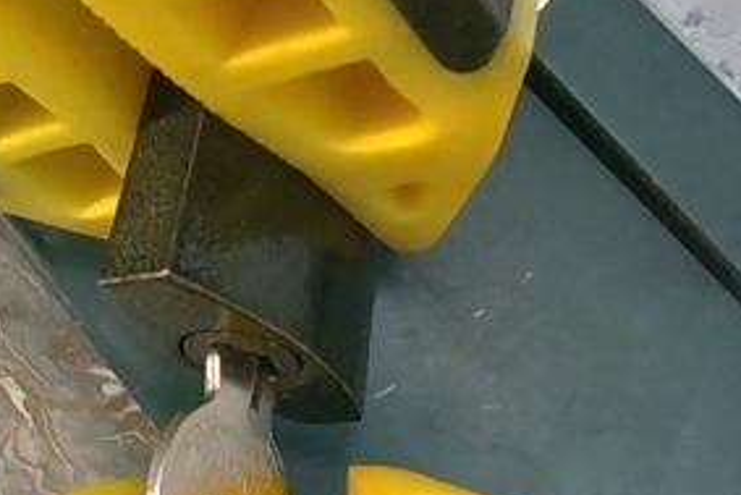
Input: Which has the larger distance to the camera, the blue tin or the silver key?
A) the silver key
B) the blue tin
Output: B
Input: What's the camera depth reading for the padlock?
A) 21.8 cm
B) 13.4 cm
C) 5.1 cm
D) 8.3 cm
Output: D
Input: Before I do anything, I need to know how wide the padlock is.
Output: 1.9 cm
